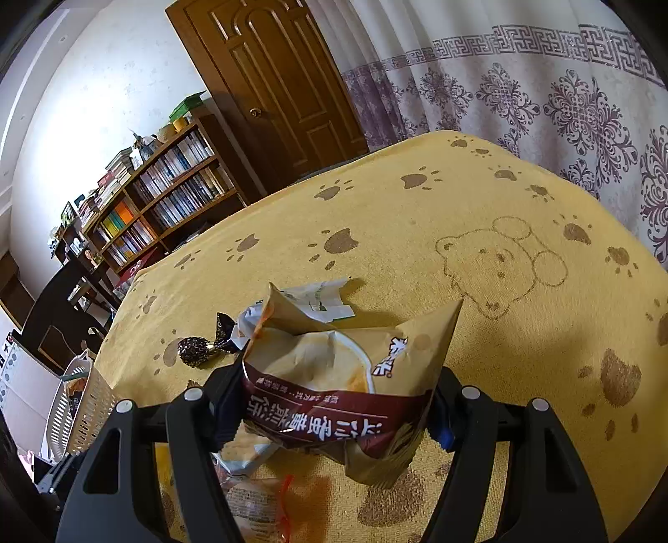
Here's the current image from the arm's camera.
For this photo, is point (x=536, y=274) or point (x=291, y=474) closer to the camera?
Answer: Point (x=291, y=474).
More than 100 inches between the camera and point (x=208, y=125)? (yes/no)
Answer: No.
Need depth of point (x=514, y=416) from the camera.
Answer: About 2.4 inches.
Give me the range from the camera to point (x=341, y=81).
Answer: About 49.3 inches.
